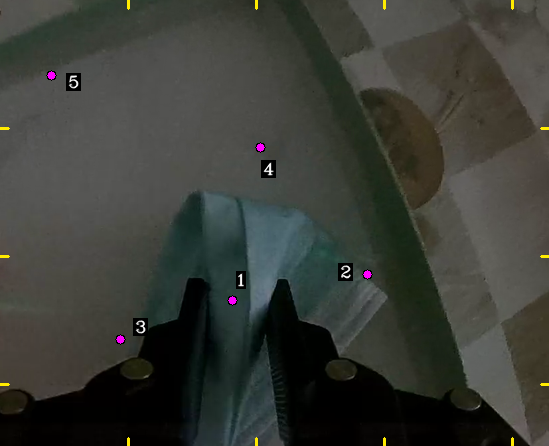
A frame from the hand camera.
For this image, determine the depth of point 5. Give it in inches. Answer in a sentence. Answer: Point 5 has a depth from the camera of 6.4 in.
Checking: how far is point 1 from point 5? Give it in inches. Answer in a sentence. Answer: The 3D distance between point 1 and point 5 comes to 5.3 in.
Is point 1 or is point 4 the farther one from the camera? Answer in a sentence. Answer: Of point 1 and point 4, the more remote from the camera is point 4.
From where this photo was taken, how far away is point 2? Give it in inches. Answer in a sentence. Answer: Point 2 lies at roughly 6.1 in from the camera.
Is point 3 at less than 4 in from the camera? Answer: nope
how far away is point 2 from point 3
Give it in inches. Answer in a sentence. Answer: The straight-line distance between point 3 and point 2 is 3.8 in.
